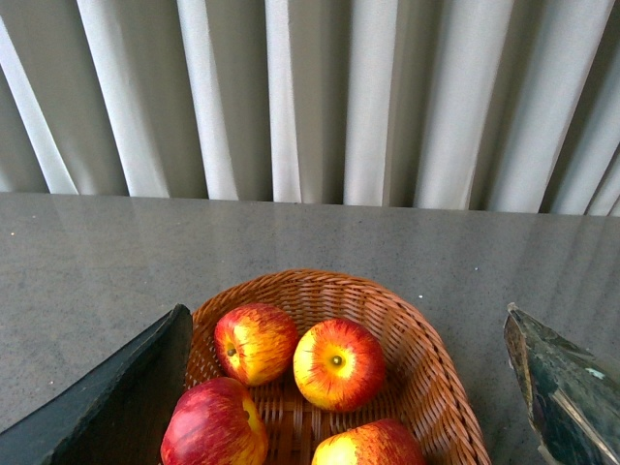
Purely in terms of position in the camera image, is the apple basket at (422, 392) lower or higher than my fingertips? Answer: lower
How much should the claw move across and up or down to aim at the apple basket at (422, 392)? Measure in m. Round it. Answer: right by 0.08, then down by 0.19
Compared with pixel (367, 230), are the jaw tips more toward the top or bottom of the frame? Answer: bottom
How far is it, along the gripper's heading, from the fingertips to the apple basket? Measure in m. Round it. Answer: 0.13
